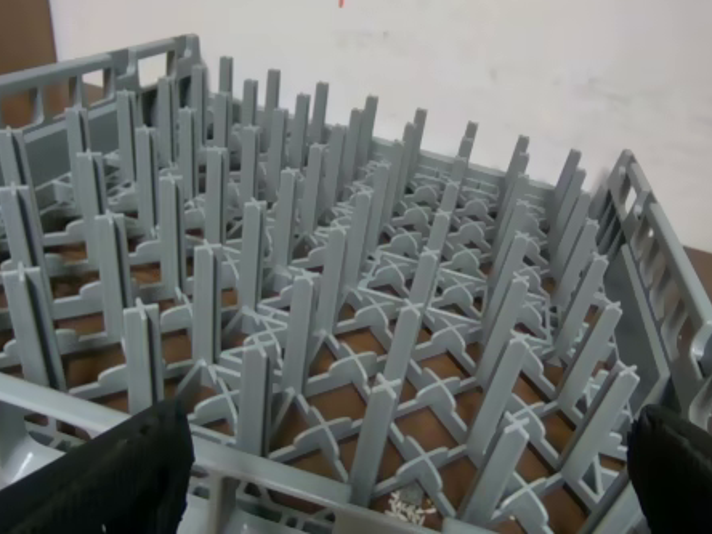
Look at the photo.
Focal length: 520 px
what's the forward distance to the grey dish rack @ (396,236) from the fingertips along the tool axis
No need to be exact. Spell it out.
Thirty-three centimetres.
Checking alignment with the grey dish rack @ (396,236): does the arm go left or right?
Left.
